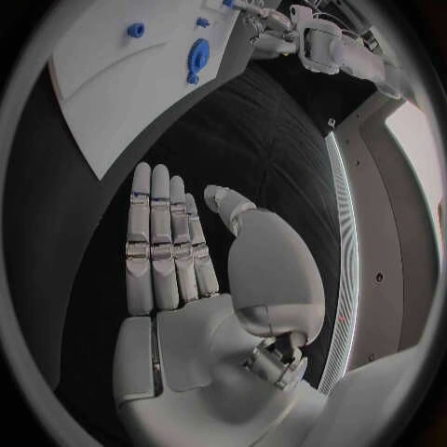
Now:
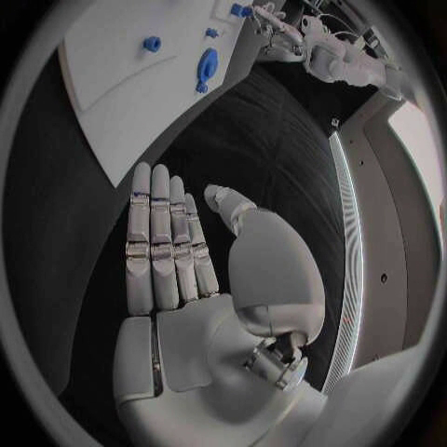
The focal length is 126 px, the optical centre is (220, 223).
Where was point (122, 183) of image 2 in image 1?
[107, 175]
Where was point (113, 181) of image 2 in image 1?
[97, 173]
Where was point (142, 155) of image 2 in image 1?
[129, 146]
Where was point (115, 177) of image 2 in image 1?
[100, 169]
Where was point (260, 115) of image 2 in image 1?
[256, 113]
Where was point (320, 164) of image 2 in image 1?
[316, 163]
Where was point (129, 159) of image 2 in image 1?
[115, 150]
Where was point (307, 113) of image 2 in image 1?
[304, 112]
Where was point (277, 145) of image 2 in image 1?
[272, 144]
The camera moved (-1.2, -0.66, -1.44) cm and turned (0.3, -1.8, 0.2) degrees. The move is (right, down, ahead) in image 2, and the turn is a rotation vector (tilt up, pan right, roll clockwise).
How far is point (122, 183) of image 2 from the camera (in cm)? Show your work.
Match in image 1: (107, 175)
Lens distortion: too large to triangulate
Estimated depth ≈ 17.4 cm
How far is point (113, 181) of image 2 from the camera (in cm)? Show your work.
Match in image 1: (97, 173)
Lens distortion: too large to triangulate
Estimated depth ≈ 14.2 cm
